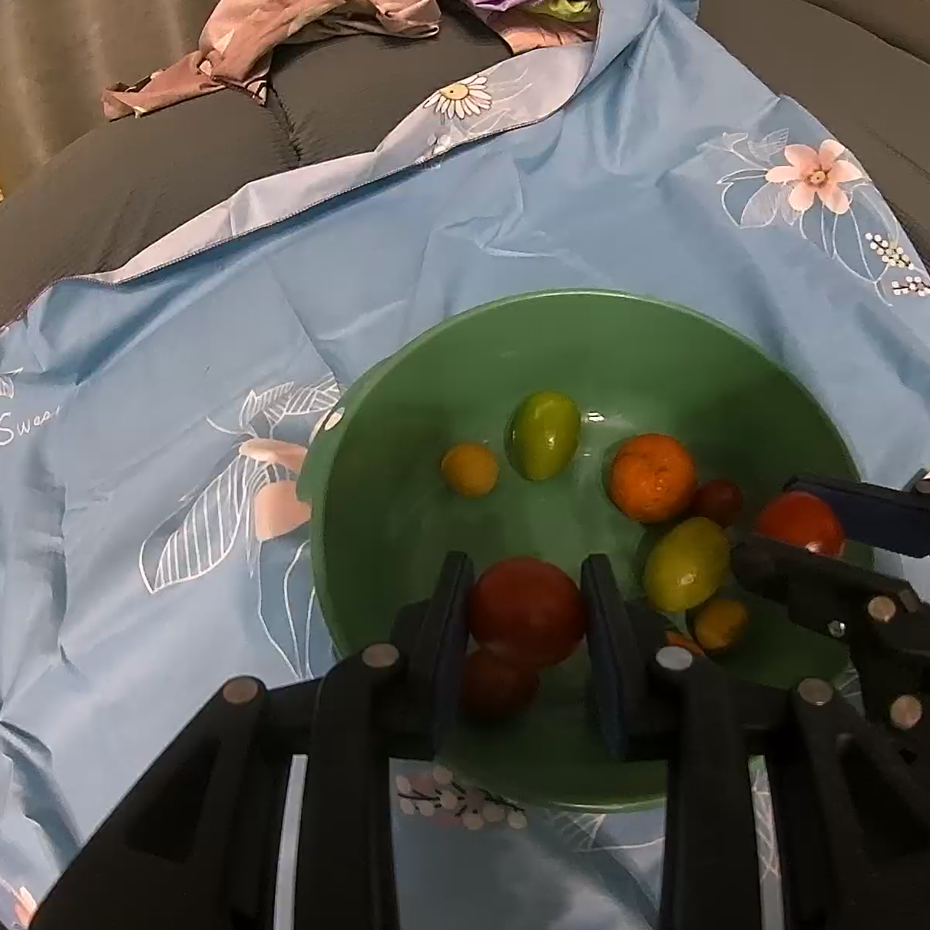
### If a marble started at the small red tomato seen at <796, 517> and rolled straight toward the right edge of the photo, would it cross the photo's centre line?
No.

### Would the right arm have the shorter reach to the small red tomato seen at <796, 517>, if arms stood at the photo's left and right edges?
Yes.

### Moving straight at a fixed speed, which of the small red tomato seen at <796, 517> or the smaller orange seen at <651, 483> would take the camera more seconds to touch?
The smaller orange.

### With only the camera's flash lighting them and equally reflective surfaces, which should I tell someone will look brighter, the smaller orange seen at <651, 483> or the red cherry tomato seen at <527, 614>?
The red cherry tomato.

